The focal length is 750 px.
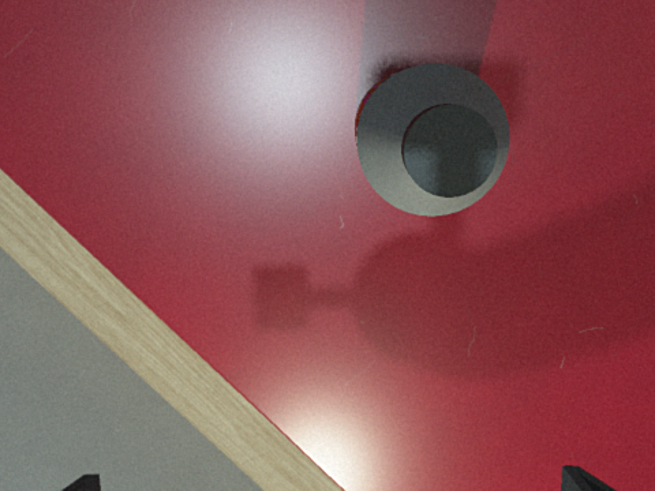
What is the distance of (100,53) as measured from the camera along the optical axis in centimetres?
40.5

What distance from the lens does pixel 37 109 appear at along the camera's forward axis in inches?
16.22

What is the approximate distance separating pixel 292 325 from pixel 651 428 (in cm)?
21.6

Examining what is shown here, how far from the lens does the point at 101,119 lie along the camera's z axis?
41.2 cm

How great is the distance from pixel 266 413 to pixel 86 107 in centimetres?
20.3

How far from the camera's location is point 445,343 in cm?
43.3

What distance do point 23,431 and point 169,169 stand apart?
52.1 cm

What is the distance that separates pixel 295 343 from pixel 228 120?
5.18 inches

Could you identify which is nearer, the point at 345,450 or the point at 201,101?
the point at 201,101

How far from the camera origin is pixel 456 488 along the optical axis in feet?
1.48

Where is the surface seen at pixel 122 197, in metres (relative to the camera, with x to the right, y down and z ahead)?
(-0.115, -0.027, 0.420)

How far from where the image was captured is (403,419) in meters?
0.44

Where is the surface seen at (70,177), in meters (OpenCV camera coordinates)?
(-0.144, -0.038, 0.419)

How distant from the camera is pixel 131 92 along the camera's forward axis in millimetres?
409

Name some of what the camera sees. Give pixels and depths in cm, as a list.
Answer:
- bottle (433,141): 24.3 cm

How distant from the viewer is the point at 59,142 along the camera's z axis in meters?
0.41
